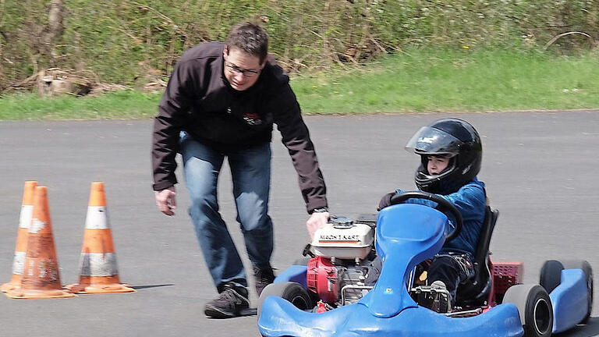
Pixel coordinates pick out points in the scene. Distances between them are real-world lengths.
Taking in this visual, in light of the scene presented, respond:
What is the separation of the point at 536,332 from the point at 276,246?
5.01 metres

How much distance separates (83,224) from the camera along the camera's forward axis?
46.5 ft

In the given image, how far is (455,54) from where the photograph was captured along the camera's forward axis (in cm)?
3215

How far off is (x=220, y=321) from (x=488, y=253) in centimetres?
174

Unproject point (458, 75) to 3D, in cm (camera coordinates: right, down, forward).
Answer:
(282, -165, 2964)

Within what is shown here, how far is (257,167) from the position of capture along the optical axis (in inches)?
372

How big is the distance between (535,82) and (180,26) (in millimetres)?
7660

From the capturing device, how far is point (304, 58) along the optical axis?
3247 centimetres

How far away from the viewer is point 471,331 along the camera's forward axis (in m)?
7.25

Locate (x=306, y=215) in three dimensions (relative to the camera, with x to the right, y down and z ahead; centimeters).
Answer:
(6, 41, 1455)

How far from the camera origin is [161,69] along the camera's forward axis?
32548 mm

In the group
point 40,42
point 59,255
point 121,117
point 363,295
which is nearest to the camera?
point 363,295

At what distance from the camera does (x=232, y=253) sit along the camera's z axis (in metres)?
9.47

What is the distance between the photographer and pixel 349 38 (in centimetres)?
3302

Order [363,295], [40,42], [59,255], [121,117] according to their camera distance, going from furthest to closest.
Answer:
[40,42] → [121,117] → [59,255] → [363,295]

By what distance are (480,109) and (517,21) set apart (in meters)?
8.56

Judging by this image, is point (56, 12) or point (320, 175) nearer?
point (320, 175)

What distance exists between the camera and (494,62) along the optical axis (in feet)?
102

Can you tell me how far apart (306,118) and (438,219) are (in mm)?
17044

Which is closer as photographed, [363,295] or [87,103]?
[363,295]

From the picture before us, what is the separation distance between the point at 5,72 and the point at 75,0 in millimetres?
2695

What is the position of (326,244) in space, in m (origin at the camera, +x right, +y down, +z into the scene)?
(0.13, 0.38, 8.37)

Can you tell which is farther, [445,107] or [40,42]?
[40,42]
